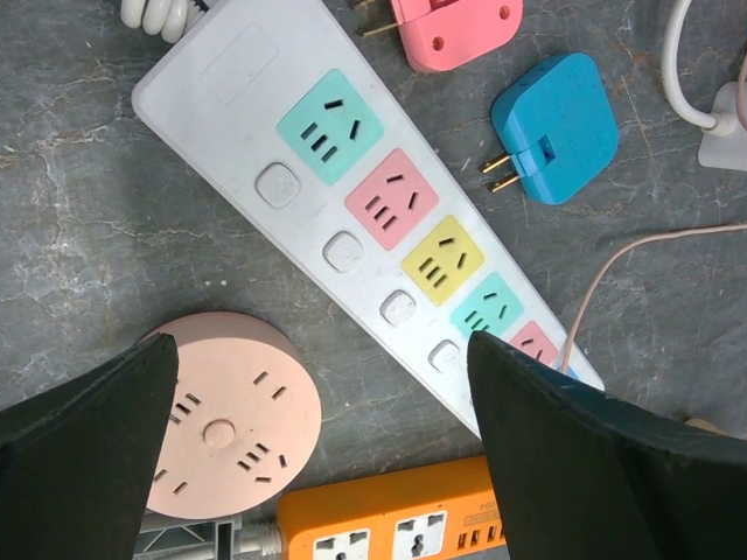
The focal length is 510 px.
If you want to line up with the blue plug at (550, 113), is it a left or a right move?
right
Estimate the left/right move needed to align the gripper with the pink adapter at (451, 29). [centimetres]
5.7 right
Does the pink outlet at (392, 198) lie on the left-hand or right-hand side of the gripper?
right
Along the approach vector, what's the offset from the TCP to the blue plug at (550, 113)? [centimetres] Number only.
13.9
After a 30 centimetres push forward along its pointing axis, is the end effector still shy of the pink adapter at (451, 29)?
Nope
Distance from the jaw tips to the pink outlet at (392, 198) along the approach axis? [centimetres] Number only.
8.8
